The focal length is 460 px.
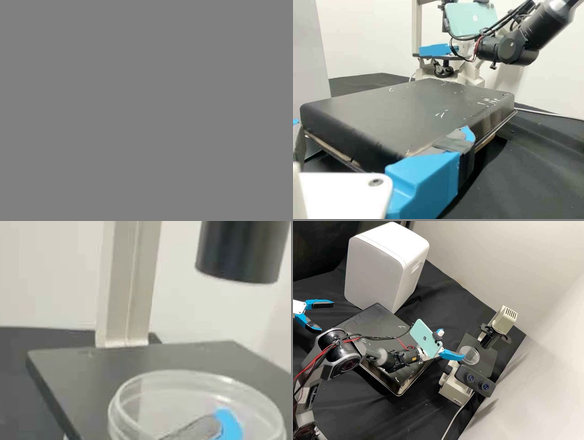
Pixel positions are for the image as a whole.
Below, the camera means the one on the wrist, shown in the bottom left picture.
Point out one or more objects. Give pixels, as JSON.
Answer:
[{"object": "petri dish", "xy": [194, 413]}]

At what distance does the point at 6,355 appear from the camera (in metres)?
0.82

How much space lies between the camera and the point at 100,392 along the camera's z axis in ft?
0.95

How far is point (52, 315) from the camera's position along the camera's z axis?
92.5 centimetres

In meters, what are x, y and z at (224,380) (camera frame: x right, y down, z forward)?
(0.051, 0.033, 0.294)

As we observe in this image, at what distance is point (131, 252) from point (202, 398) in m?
0.22

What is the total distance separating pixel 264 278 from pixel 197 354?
136 mm

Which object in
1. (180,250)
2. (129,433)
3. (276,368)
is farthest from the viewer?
(180,250)

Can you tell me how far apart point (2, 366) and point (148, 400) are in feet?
1.87

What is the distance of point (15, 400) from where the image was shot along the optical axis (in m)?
0.68

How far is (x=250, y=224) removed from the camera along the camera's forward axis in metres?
0.23

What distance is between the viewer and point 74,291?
0.92 meters

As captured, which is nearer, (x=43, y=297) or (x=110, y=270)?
(x=110, y=270)

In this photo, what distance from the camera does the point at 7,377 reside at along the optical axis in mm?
752

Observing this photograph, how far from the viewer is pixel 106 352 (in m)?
0.36

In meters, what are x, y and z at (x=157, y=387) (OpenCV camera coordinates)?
(0.007, 0.037, 0.289)

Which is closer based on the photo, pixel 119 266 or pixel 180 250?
pixel 119 266

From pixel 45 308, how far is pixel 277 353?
53.5 centimetres
